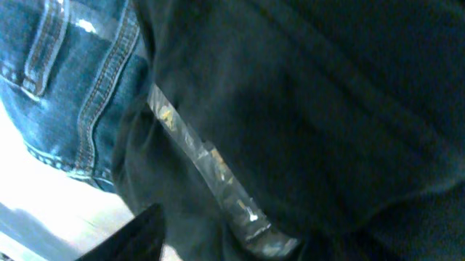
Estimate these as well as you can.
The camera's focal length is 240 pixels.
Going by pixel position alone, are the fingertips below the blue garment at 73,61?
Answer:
yes
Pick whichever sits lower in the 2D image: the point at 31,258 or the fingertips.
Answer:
the point at 31,258
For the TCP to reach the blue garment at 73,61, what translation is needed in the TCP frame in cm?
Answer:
left by 9.2 cm / up by 5.1 cm / forward by 6.8 cm
